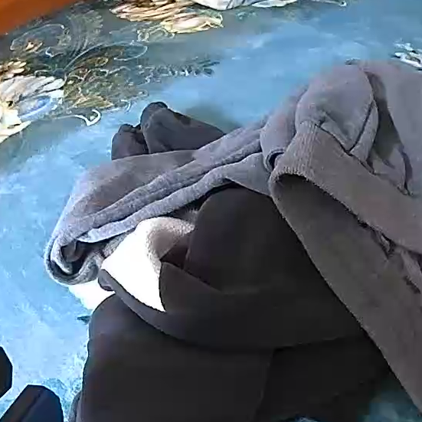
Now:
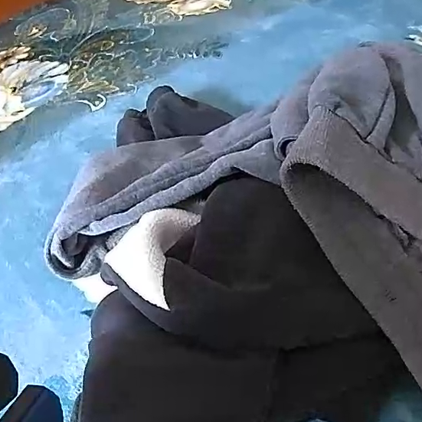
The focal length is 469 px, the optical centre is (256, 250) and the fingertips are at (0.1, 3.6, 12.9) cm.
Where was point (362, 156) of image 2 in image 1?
[346, 168]
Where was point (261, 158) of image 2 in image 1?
[251, 170]
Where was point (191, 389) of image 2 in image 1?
[186, 386]
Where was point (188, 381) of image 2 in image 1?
[183, 379]
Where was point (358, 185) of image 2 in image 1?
[343, 195]
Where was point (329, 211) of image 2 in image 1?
[316, 220]
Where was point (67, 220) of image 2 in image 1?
[66, 228]
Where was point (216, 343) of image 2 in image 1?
[211, 344]
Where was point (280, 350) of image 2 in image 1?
[273, 352]
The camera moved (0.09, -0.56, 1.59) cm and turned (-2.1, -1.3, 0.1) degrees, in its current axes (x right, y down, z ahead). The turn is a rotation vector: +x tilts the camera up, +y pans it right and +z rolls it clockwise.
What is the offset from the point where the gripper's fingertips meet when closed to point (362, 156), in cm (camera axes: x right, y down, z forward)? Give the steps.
In image 1: (346, 168)
Lens distortion: small
Corrected for the turn = (346, 168) rotated by (2.1, 1.3, -0.1) degrees = (358, 150)
Disparity in y = 150 - 156 = -6 px, too small to triangulate
Depth by eye ≈ 22.8 cm
Right of the camera ≈ 5.3 cm
Down from the camera ≈ -4.7 cm
From the fingertips = (right, down, depth) - fingertips = (5.3, -4.7, 22.8) - (0.1, 3.6, 12.9) = (5.2, -8.3, 9.9) cm
Between the fingers? no
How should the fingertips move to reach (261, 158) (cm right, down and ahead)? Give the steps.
In image 1: (251, 170)
Lens distortion: small
Corrected for the turn = (251, 170) rotated by (2.1, 1.3, -0.1) degrees = (261, 152)
Disparity in y = 152 - 158 = -6 px, too small to triangulate
Depth by eye ≈ 24.6 cm
Right of the camera = (x - centre x) · depth / focal length = (261 - 256) · 24.6 / 469 = 0.3 cm
Down from the camera = (y - centre y) · depth / focal length = (158 - 250) · 24.6 / 469 = -4.8 cm
From the fingertips = (right, down, depth) - fingertips = (0.3, -4.8, 24.6) - (0.1, 3.6, 12.9) = (0.2, -8.4, 11.7) cm
Between the fingers? no
